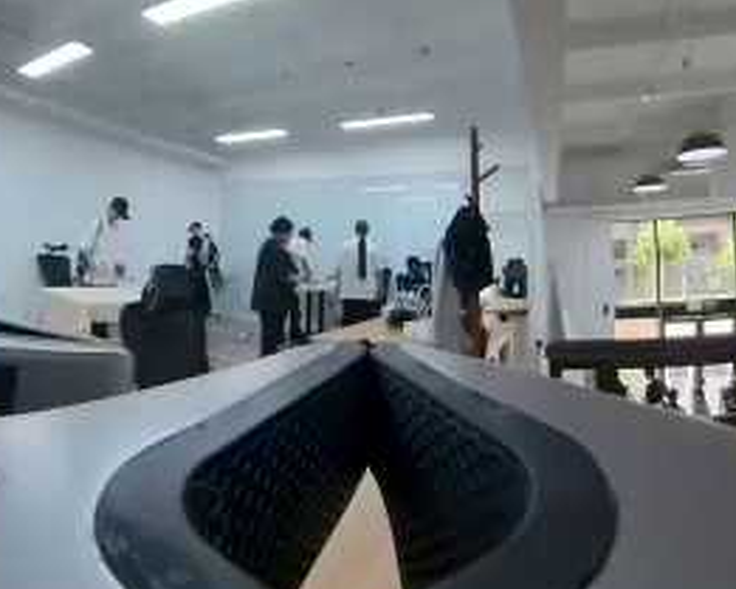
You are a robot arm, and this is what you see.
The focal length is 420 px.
The camera sees the point at 29,207 at a depth of 417 centimetres.
Between the point at 198,176 and the point at 142,350, the one more in the foreground is the point at 142,350.
The point at 63,356 appears at a camera distance of 15 centimetres.
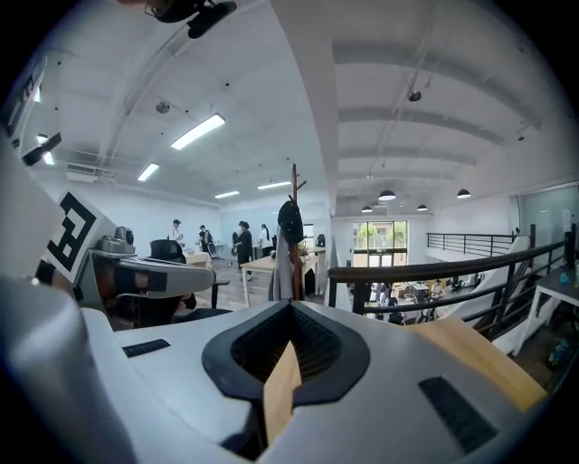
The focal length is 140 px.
The camera sees the point at 206,279 at a depth of 14 centimetres.
Between the point at 239,330 and the point at 251,170, the one more in the foreground is the point at 239,330.
The point at 242,188 appears at a camera distance of 507 centimetres.
